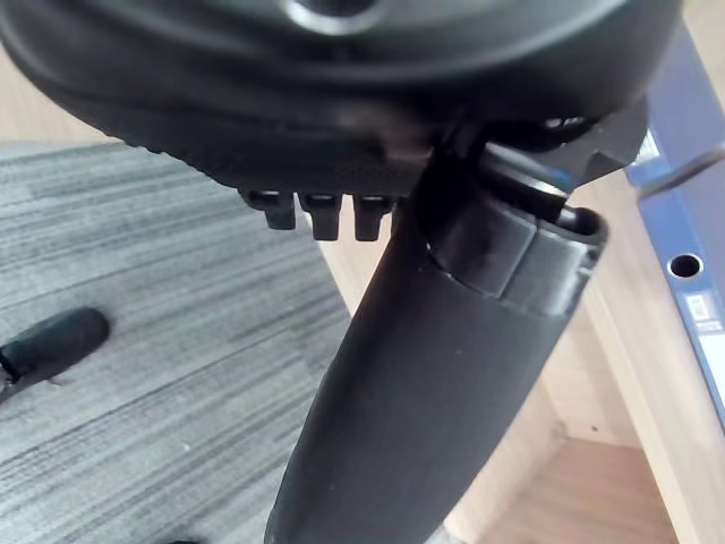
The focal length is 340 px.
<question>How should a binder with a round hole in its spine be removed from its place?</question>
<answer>It may be drawn out by hooking a finger of the gripper into the round hole and pulling steadily.</answer>
<question>what is distance of the blue folder near [697, 227] to the camera
Give it in millimeters. Just the number.</question>
<answer>317</answer>
<question>Estimate how far from the lens the spot at pixel [343, 251] is. Give it in millimeters. Just the number.</question>
<answer>661</answer>
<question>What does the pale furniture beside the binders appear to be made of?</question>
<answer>It appears to be made of light-coloured wood or a wood-effect board.</answer>
<question>Camera distance of the spot at pixel [581, 152] in millimeters? Just the number.</question>
<answer>52</answer>
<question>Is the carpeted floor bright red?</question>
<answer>No, the floor is grey.</answer>
